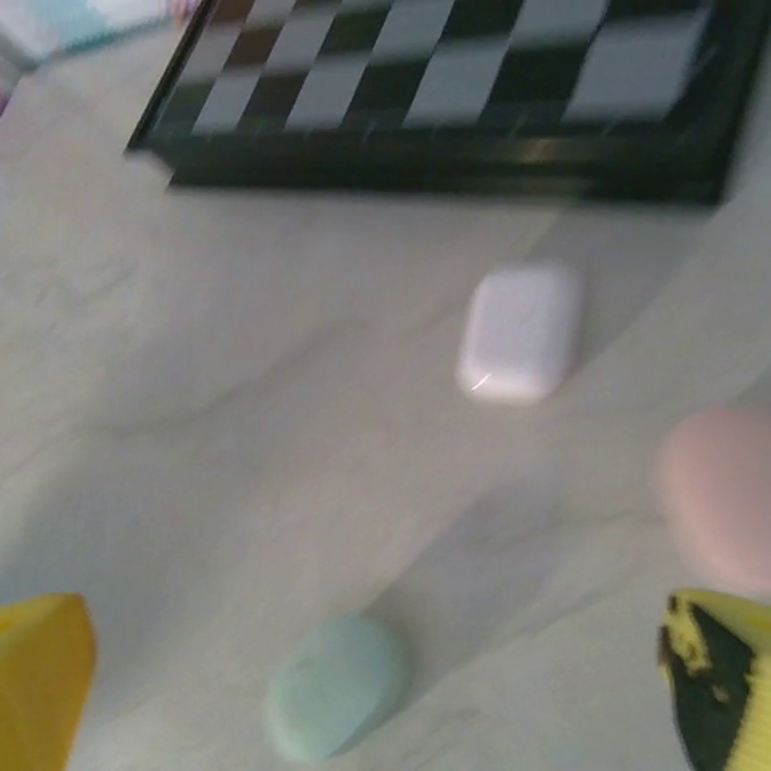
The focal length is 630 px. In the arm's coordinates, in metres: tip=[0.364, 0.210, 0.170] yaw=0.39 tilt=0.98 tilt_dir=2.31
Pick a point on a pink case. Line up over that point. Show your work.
Pink case: at (747, 498)
Where the gripper would land: (587, 656)
Error right in the image ~ 0.060 m
Error up in the image ~ 0.043 m
Image right, in the arm's axes = (cos(yaw), sin(yaw)) = (cos(0.39), sin(0.39)) = (0.925, 0.380)
Image up, in the arm's axes = (-sin(yaw), cos(yaw)) = (-0.380, 0.925)
Move = error right * image right + error up * image up = 0.060 * (0.925, 0.380) + 0.043 * (-0.380, 0.925) = (0.039, 0.063) m
Target = tip + move = (0.364, 0.210) + (0.039, 0.063) = (0.403, 0.273) m
Distance to move = sqrt(0.039**2 + 0.063**2) = 0.074 m
Lined up before the move (within 0.02 m)? 0.074 >= 0.02, so no
